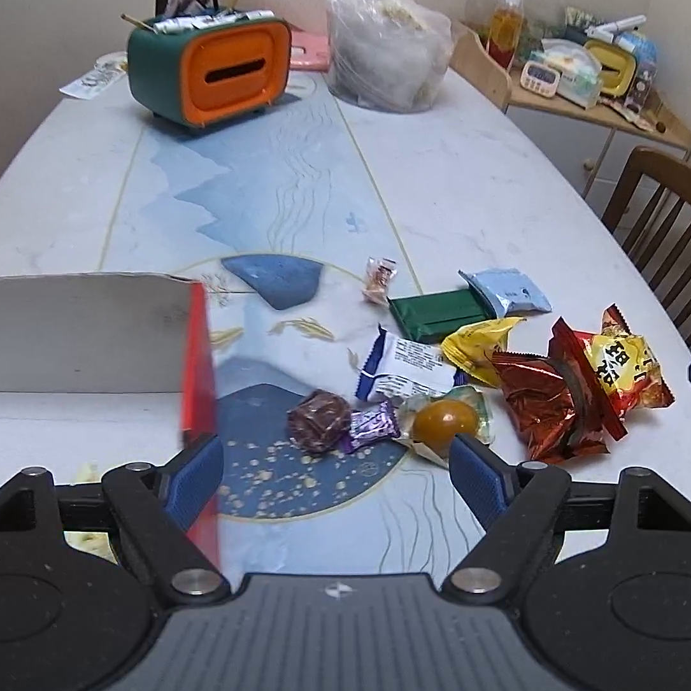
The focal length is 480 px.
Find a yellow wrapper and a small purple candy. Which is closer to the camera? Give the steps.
Yellow wrapper: pixel (467, 349), depth ~ 35.1 cm
Small purple candy: pixel (375, 424), depth ~ 31.9 cm
Depths: 31.9 < 35.1
Closer: small purple candy
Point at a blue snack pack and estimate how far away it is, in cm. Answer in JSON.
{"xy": [506, 292], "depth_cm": 41.2}
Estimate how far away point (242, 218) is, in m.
0.470
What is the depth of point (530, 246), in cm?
50.3
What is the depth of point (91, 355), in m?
0.289
